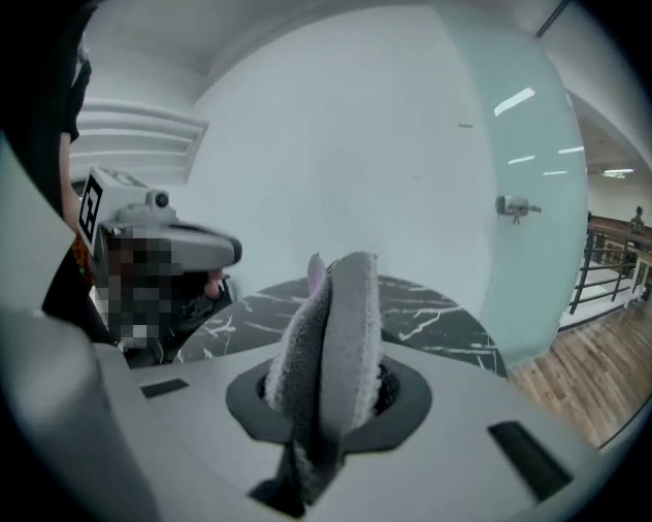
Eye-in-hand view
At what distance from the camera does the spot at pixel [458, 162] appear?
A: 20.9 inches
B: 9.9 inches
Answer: A: 20.9 inches
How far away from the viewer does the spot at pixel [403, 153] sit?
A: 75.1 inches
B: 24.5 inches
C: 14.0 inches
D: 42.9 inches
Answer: B: 24.5 inches
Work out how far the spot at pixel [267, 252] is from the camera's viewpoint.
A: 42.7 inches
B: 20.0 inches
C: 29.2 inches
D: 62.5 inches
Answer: A: 42.7 inches
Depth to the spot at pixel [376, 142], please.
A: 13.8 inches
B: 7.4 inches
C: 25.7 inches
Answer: C: 25.7 inches
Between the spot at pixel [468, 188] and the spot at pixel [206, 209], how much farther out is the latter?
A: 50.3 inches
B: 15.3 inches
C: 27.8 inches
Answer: C: 27.8 inches
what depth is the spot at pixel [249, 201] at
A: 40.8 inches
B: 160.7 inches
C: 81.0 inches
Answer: A: 40.8 inches
